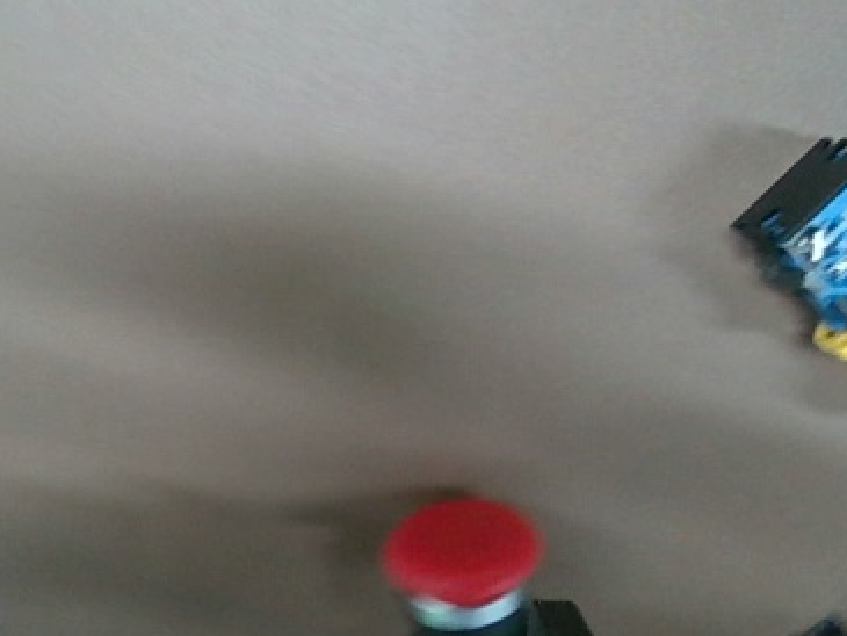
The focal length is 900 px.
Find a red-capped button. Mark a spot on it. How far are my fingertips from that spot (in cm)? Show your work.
Where the fingertips would meet: pixel (266, 619), depth ≈ 16.4 cm
Red-capped button: pixel (472, 548), depth ≈ 22.1 cm
Ahead = object depth − fingertip depth = 22.1 − 16.4 = 5.7 cm
Right of the fingertips ≈ 4.7 cm
Down from the fingertips ≈ 0.4 cm
Straight-line distance = √(ahead² + right² + down²) = √(5.7² + 4.7² + 0.4²) = 7.4 cm
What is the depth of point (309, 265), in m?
0.228
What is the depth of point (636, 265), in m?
0.231
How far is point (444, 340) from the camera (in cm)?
23.4
